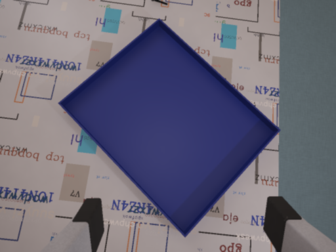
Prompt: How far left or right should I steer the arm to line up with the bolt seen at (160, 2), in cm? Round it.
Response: 2 to the left

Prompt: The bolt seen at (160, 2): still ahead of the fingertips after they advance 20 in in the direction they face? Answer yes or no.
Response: No

